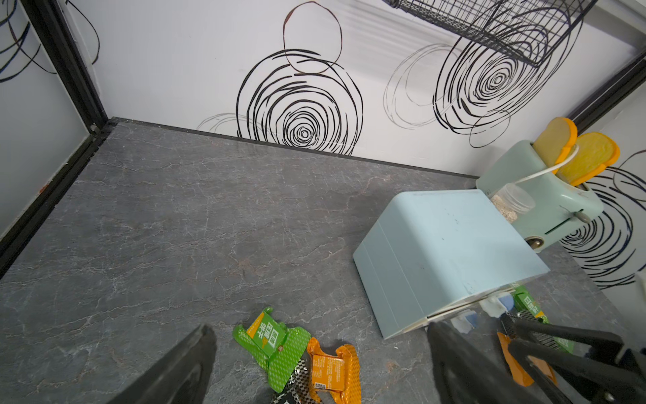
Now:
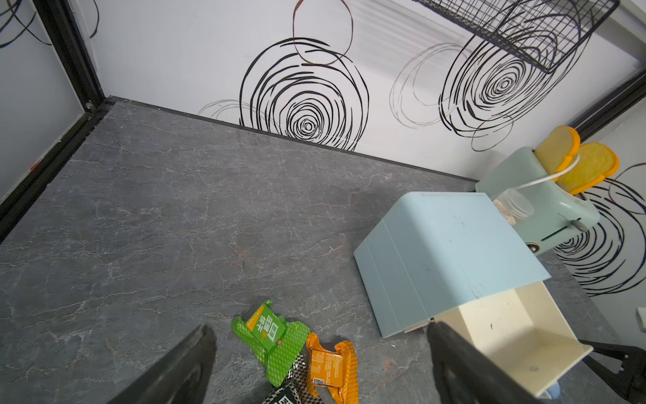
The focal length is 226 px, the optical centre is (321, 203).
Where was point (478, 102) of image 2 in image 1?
[473, 99]
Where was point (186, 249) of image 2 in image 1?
[187, 261]
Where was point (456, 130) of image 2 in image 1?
[453, 128]
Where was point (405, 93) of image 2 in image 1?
[398, 95]
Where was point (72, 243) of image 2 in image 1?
[78, 260]
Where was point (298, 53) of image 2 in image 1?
[290, 64]
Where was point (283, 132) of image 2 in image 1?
[280, 141]
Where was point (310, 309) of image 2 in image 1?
[311, 314]
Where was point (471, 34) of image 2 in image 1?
[458, 35]
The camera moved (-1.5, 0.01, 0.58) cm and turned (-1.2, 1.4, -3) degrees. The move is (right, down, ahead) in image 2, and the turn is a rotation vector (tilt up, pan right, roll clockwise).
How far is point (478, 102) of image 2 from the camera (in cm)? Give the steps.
Same point in image 1: (473, 99)
Lens distortion: small
With the camera's turn undone = (473, 99) rotated by (1.2, -1.4, 3) degrees = (472, 103)
Shift in x = 472 − 478 = -6 px, too small to triangulate
Estimated depth ≈ 60.4 cm
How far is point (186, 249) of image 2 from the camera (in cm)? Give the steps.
Same point in image 1: (187, 261)
Lens distortion: small
With the camera's turn undone = (187, 261) rotated by (1.2, -1.4, 3) degrees = (177, 250)
Shift in x = 177 − 186 = -9 px, too small to triangulate
Estimated depth ≈ 31.9 cm
